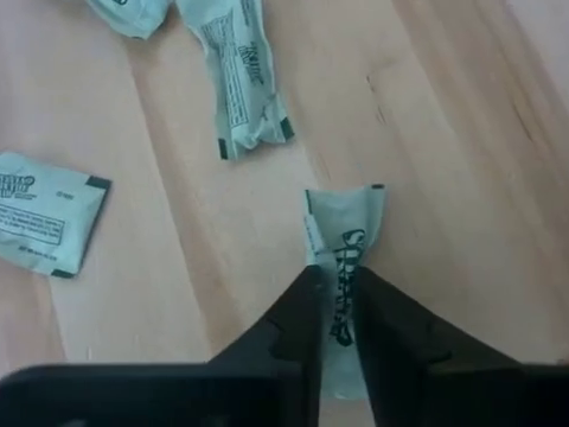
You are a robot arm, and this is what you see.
- the spot at pixel 126,185 / the pale-green packet at 341,239 distance (metres): 0.07
- the pale-green packet at 341,239 depth (from camera) (metres): 0.11
- the spot at pixel 234,180 camera range (metres): 0.12
- measured depth of the spot at pixel 413,189 (metres): 0.11
- the spot at pixel 259,276 observed depth (metres): 0.11
- camera depth of the spot at pixel 126,185 (metres): 0.12
- camera depth of the spot at pixel 402,365 (metres): 0.07
- range to the spot at pixel 87,344 (metres): 0.12
